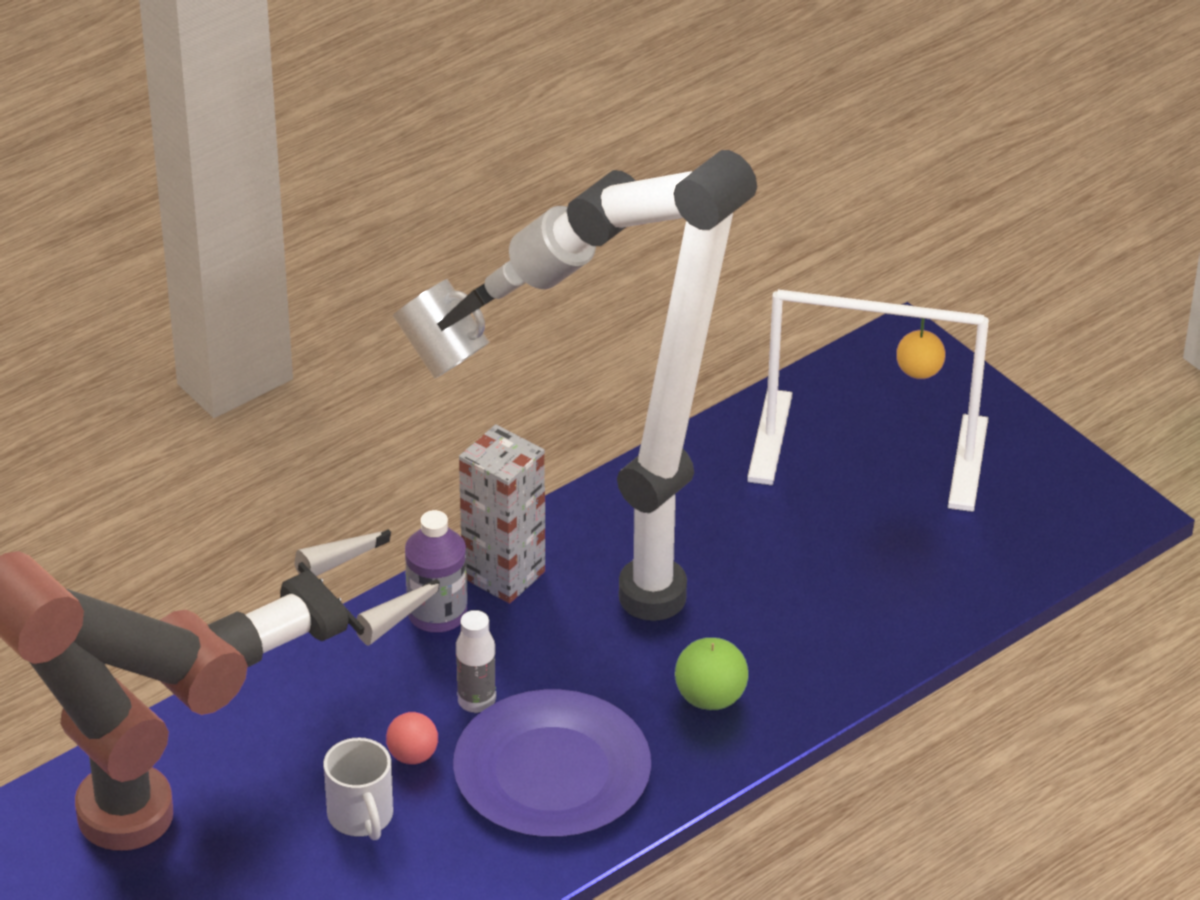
(1) Pick the farther one: the box near (503, 512) or pixel (639, 172).
Solution: pixel (639, 172)
(2) how far is it the mug near (358, 787) to the ball near (920, 354)
Solution: approximately 0.87 meters
(3) The ball near (920, 354): more than 5 meters from the lens or not?
Solution: no
(4) the depth at the mug near (358, 787)?
Solution: approximately 3.78 meters
